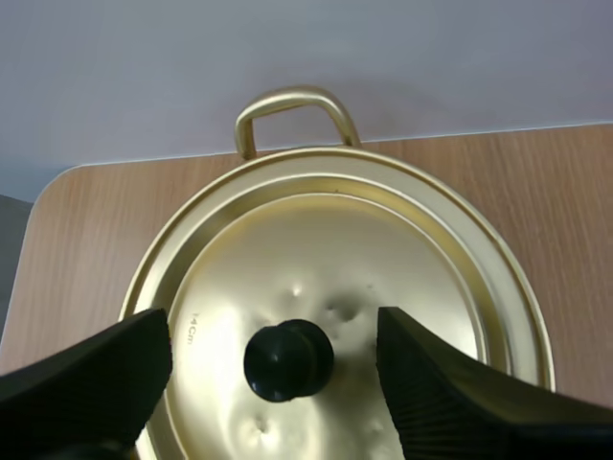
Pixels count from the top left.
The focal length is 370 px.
the black knob est. width: 2.3 centimetres
